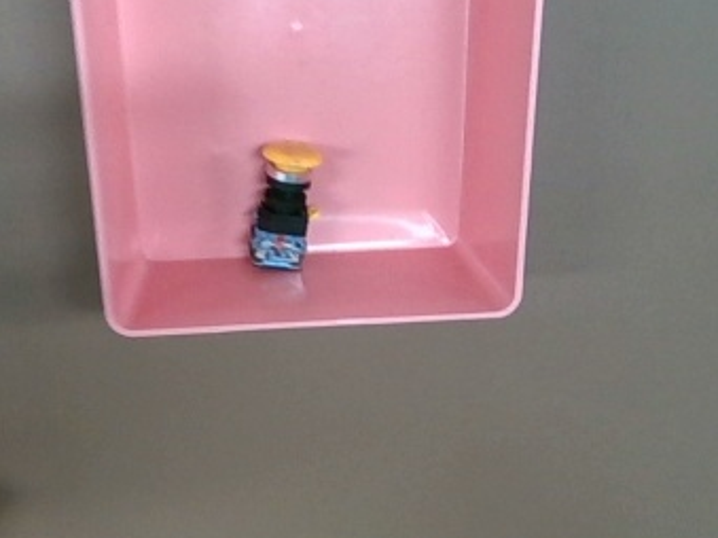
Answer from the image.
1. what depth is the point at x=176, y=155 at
53 cm.
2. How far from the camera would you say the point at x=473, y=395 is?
63 cm.
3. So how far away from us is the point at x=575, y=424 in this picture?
65 cm.
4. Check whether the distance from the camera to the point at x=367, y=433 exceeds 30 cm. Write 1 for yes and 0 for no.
1
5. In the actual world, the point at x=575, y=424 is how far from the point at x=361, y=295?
23 cm.
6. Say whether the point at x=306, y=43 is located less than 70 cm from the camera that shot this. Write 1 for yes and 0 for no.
1
